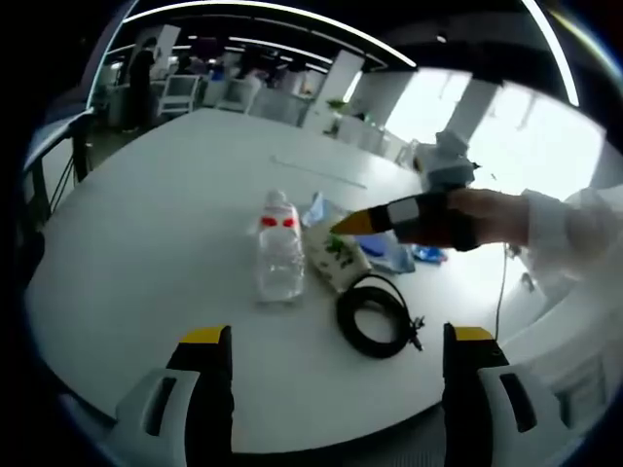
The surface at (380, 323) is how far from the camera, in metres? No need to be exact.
0.25 metres.

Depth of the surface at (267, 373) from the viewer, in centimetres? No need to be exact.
15 centimetres.

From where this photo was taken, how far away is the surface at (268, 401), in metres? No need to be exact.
0.13 metres.

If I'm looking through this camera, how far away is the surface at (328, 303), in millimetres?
245 millimetres.

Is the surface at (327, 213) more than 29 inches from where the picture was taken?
No.

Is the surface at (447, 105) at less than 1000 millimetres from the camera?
No.

